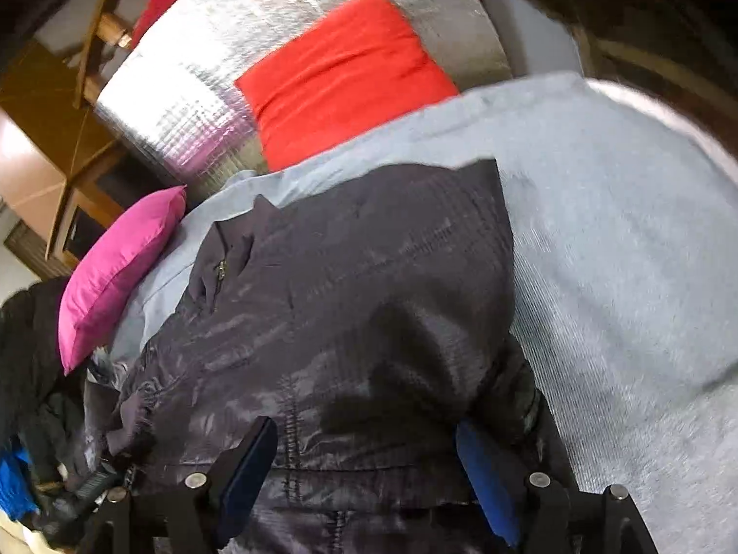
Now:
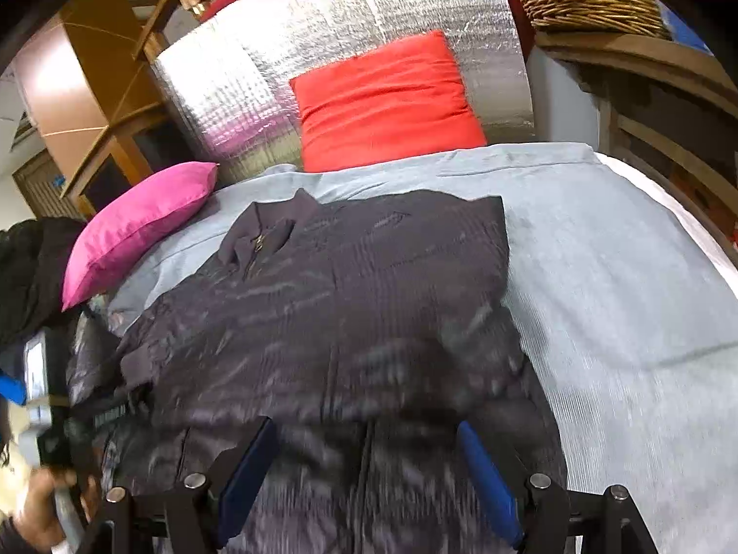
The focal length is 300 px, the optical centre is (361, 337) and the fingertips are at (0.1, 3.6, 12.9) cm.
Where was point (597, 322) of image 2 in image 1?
[635, 311]
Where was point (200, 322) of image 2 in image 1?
[178, 367]
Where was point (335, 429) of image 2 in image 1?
[304, 519]
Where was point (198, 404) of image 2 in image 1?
[183, 463]
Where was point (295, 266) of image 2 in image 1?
[254, 290]
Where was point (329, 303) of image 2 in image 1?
[289, 334]
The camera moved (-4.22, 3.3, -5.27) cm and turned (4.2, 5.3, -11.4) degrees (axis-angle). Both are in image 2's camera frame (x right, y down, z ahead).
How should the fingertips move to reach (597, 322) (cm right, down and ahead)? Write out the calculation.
Same point in image 1: (635, 311)
Lens distortion: too large to triangulate
Depth ~ 17.3 cm
Right of the camera ~ 17.7 cm
Down from the camera ~ -1.1 cm
From the fingertips = (right, down, depth) - fingertips = (17.7, -1.1, 17.3) - (0.1, 3.6, 12.9) = (17.6, -4.7, 4.4) cm
Between the fingers? no
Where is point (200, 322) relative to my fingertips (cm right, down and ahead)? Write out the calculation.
Same point in image 1: (178, 367)
Lens distortion: too large to triangulate
Depth ~ 28.7 cm
Right of the camera ~ -17.3 cm
Down from the camera ~ -1.6 cm
From the fingertips = (right, down, depth) - fingertips = (-17.3, -1.6, 28.7) - (0.1, 3.6, 12.9) = (-17.4, -5.2, 15.8) cm
Between the fingers? no
